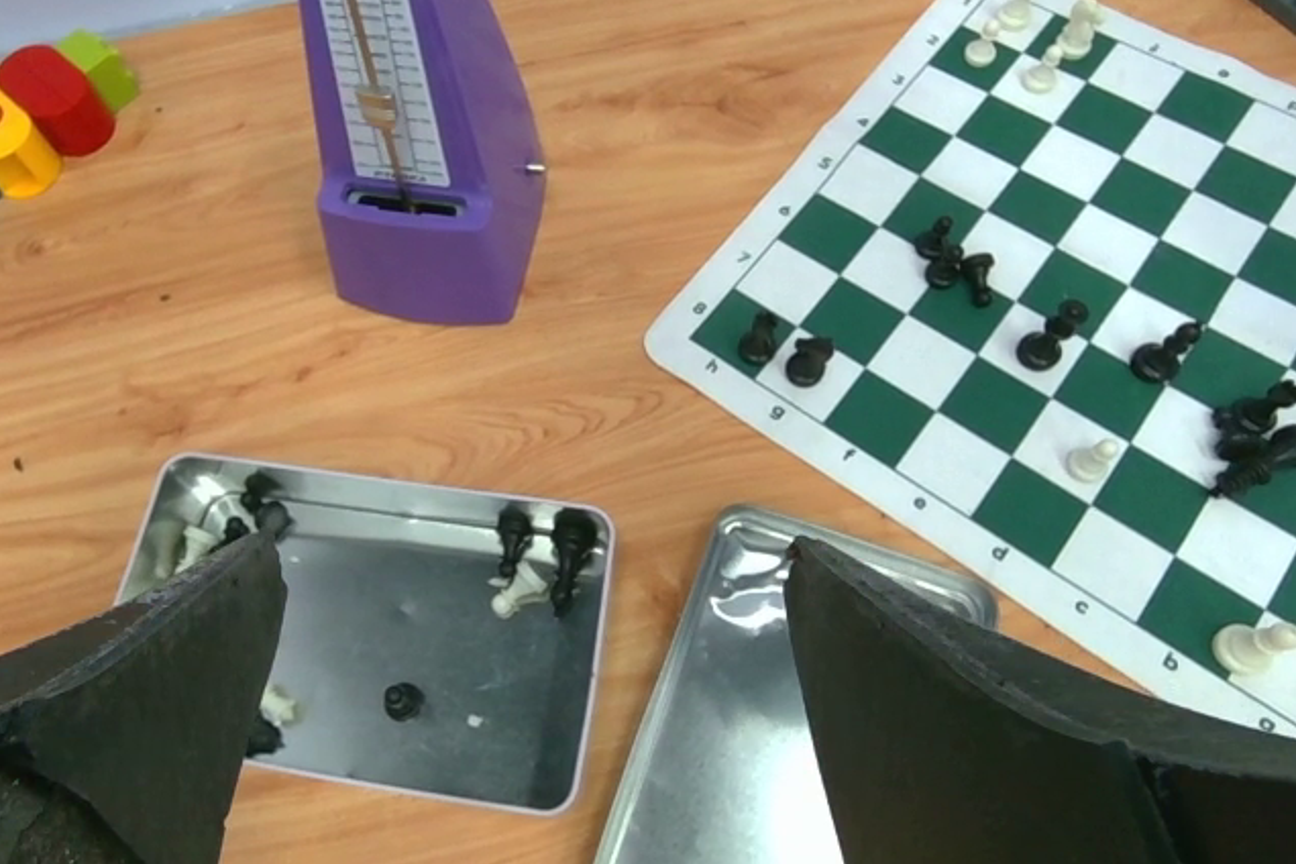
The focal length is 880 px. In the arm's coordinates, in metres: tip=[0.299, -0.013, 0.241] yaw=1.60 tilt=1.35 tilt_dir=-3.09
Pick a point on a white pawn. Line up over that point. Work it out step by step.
White pawn: at (1248, 646)
Spot straight below the gripper: (596, 746)
Gap right in the picture ≈ 0.258 m
Gap up in the picture ≈ 0.033 m
Picture right, in the arm's axes = (cos(yaw), sin(yaw)) = (cos(1.60), sin(1.60)) = (-0.029, 1.000)
Picture up, in the arm's axes = (-sin(yaw), cos(yaw)) = (-1.000, -0.029)
Move = gap right * picture right + gap up * picture up = 0.258 * (-0.029, 1.000) + 0.033 * (-1.000, -0.029) = (-0.040, 0.257) m
Target = tip + move = (0.299, -0.013) + (-0.040, 0.257) = (0.259, 0.244) m
Distance to move = sqrt((-0.040)^2 + 0.257^2) = 0.260 m
Lined up already (within 0.02 m)? 0.260 >= 0.02, so no
